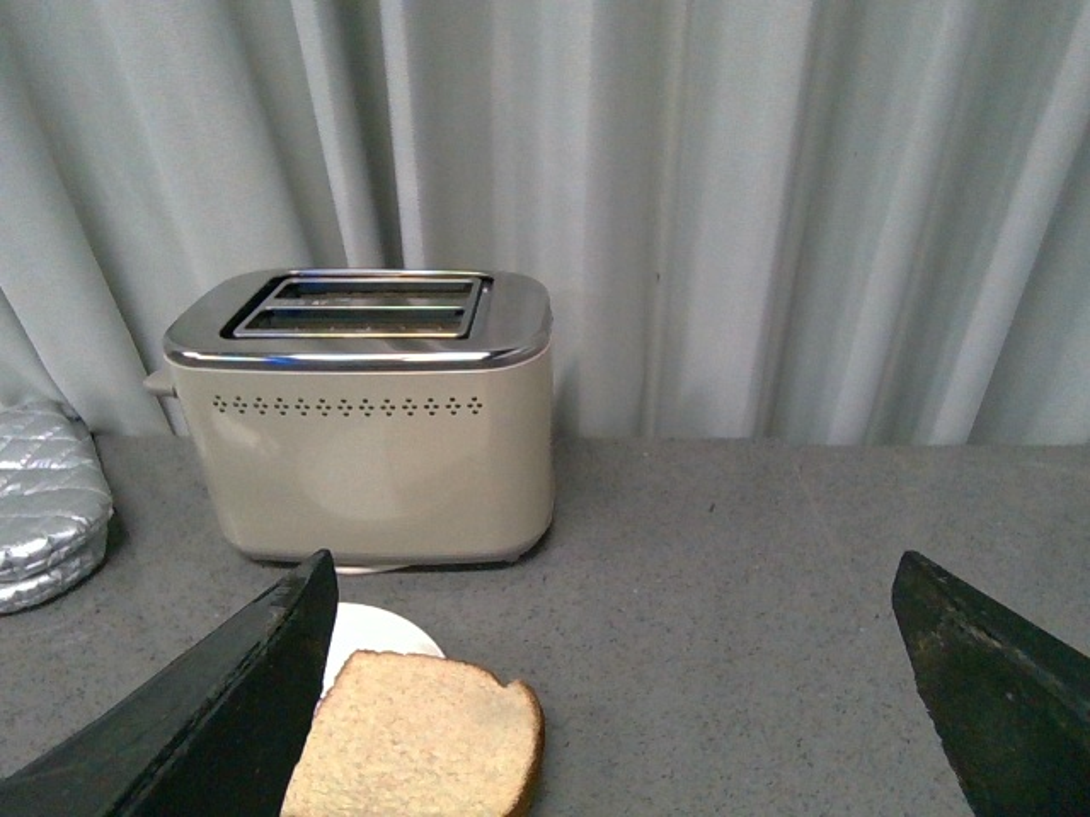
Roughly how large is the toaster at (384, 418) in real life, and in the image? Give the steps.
Real size ≈ 23.7 cm
Endpoints: (186, 418), (550, 418)
Size in pixels = 550 - 186 = 364 px
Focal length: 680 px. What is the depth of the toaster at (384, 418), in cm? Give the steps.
Depth = focal length * real size / size in pixels = 680 * 23.7 / 364 = 44.3 cm
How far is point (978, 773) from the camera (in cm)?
8.2
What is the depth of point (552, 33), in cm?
51.3
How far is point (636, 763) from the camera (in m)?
0.373
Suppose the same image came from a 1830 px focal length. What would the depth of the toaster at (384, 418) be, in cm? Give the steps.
Depth = focal length * real size / size in pixels = 1830 * 23.7 / 364 = 119.2 cm
